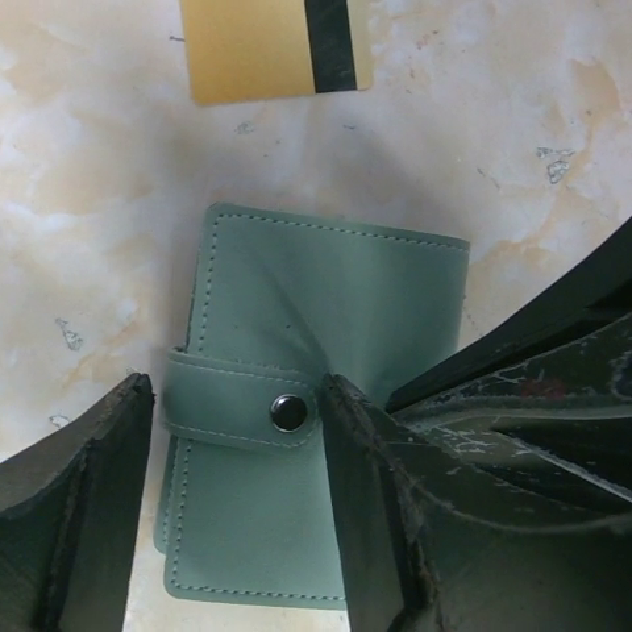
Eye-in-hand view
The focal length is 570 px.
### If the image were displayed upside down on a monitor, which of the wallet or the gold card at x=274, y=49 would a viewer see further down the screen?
The gold card

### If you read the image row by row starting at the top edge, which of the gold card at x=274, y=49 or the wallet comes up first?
The gold card

